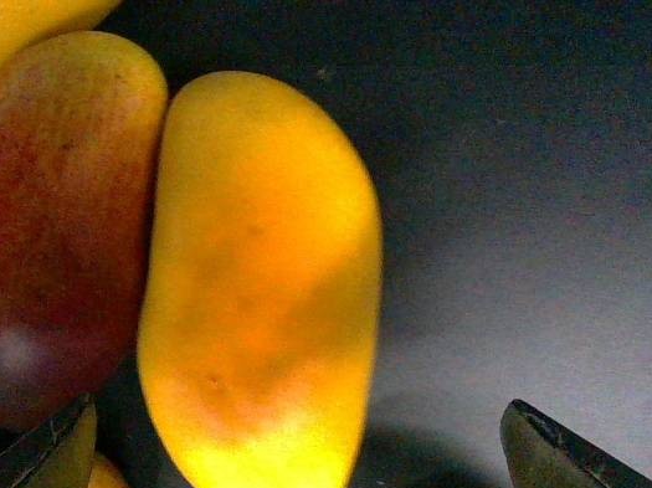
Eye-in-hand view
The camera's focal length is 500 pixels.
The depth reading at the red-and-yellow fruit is 0.120 m.
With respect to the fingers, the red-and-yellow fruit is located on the left.
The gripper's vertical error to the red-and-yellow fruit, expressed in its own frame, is 0.027 m up.
